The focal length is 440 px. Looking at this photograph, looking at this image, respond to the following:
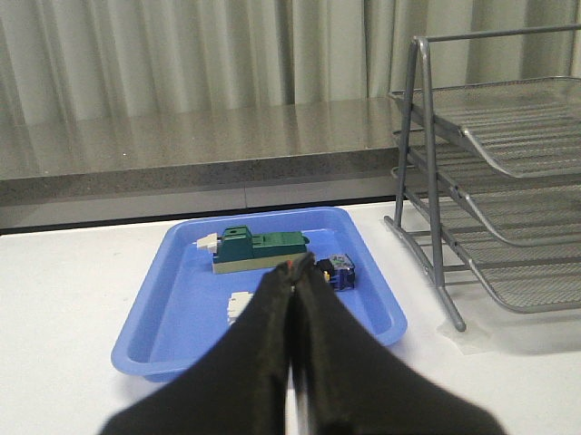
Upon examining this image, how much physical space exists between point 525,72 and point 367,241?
3.150 ft

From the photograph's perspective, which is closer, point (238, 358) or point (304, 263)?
point (238, 358)

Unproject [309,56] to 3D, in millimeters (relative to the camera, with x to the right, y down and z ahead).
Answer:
(50, -396, 1252)

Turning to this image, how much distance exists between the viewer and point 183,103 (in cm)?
125.3

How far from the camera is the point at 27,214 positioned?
73.4 cm

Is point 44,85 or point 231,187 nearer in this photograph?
point 231,187

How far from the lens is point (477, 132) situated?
0.512 metres

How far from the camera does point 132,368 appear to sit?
36.7 centimetres

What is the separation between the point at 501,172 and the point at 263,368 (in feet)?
1.127

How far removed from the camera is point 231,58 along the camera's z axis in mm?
1221

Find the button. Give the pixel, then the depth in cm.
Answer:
(338,270), 49.4 cm

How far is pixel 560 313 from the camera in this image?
43.7 centimetres

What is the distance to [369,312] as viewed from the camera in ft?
1.493

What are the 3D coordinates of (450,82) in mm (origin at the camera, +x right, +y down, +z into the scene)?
(461, -334, 1293)

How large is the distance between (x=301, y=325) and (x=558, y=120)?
1.834 ft

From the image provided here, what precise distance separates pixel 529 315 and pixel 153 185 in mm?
555

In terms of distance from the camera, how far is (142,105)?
1271 millimetres

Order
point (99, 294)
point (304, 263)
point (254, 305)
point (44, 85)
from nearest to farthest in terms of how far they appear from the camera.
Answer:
point (254, 305)
point (304, 263)
point (99, 294)
point (44, 85)
